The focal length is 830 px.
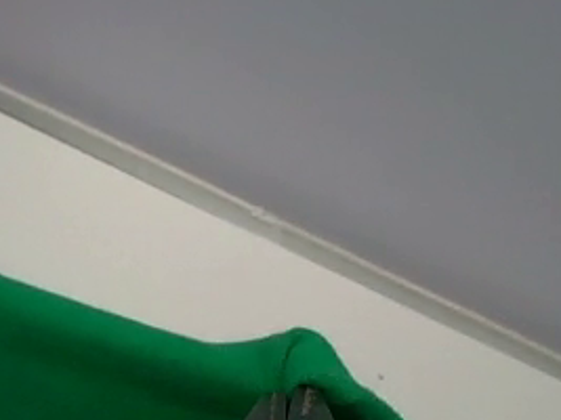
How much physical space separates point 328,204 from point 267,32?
0.190 meters

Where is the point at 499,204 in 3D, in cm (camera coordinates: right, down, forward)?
(19.9, -0.4, 75.2)

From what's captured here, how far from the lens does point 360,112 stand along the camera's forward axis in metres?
0.764

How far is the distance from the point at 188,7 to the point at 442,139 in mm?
261

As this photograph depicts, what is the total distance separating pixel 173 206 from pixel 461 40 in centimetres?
35.9

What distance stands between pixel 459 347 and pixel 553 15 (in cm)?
34.3

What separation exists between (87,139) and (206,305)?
0.850 ft

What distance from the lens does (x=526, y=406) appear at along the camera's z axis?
77.7 centimetres

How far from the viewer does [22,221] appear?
0.841 metres

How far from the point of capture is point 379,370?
782mm

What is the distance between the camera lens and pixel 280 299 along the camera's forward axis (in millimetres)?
822

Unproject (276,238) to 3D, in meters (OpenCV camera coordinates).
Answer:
(-0.004, 0.031, 0.883)

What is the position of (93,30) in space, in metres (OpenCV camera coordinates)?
(-0.185, -0.176, 0.858)

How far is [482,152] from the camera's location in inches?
28.59

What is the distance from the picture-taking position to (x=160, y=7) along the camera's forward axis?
79.8 centimetres

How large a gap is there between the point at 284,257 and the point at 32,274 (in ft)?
0.813

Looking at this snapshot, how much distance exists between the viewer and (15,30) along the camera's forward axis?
91.4 cm

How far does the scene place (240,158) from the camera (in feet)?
2.869
